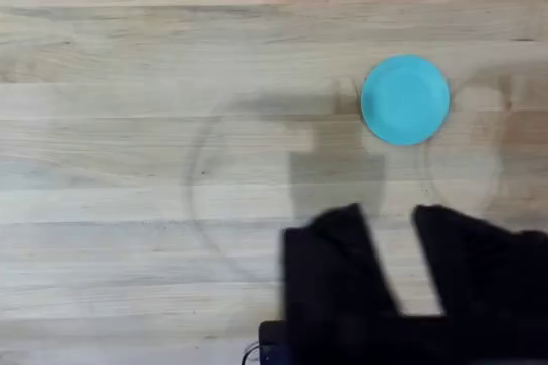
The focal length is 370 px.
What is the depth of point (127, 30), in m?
0.469
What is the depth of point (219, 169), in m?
0.495
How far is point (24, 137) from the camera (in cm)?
48.4
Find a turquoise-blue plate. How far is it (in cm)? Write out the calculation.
Position in the image: (404, 95)
Opposite edges: (360, 99), (449, 99)
Span in the image = 449 − 360 = 89 px
True span ≈ 11.5 cm
Distance from the camera = focal length × true span / span in the image = 370 × 11.5 / 89 = 47.8 cm
